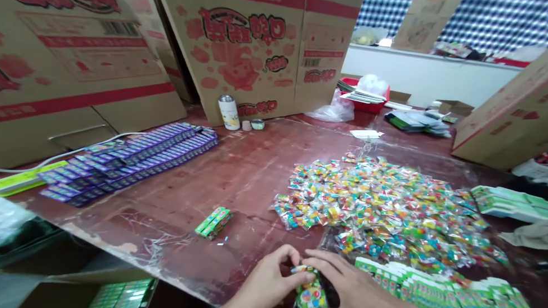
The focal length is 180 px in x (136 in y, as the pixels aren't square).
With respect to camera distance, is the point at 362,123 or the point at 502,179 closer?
the point at 502,179

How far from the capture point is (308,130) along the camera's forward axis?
0.947 meters

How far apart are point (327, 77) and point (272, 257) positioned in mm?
1096

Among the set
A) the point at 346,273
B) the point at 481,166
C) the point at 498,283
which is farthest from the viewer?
the point at 481,166

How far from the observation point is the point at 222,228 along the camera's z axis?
0.458 m

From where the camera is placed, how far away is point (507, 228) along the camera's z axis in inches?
15.60

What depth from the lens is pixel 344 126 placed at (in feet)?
3.244

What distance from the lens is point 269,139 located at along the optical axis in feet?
2.785

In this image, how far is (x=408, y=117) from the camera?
990 mm

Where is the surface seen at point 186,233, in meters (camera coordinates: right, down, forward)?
(-0.210, 0.262, 0.452)

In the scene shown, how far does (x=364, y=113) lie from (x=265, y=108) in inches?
26.74

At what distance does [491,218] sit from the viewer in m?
0.437

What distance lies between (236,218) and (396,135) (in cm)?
97.9

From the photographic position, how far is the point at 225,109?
0.821 meters

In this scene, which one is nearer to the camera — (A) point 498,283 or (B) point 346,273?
(B) point 346,273

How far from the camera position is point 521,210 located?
1.287ft

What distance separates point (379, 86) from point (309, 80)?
72.8 centimetres

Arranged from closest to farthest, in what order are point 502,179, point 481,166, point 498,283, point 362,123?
1. point 498,283
2. point 502,179
3. point 481,166
4. point 362,123

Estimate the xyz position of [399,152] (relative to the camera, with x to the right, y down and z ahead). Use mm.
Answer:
(598, -13, 754)

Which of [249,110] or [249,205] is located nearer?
[249,205]

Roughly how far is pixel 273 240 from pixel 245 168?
33.9cm

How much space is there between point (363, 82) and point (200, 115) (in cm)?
115.7

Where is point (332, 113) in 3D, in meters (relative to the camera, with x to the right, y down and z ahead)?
(0.342, -0.307, 1.008)
